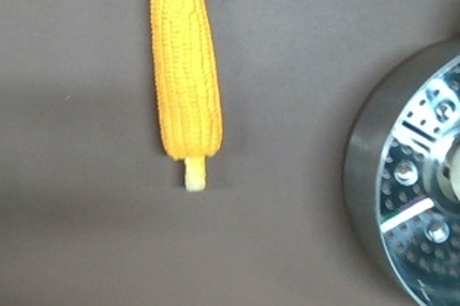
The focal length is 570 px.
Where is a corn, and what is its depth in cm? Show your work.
Pixel: (185, 66)
Edges: (153, 62), (215, 55)
Size in pixels = sqrt((215 - 153)^2 + (62 - 55)^2) = 62 px
Physical size ≈ 4.9 cm
Distance from the camera = focal length * physical size / size in pixels = 570 * 4.9 / 62 = 45.0 cm
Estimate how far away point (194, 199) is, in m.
0.498
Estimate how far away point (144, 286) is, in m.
0.512
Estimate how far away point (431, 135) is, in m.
0.483
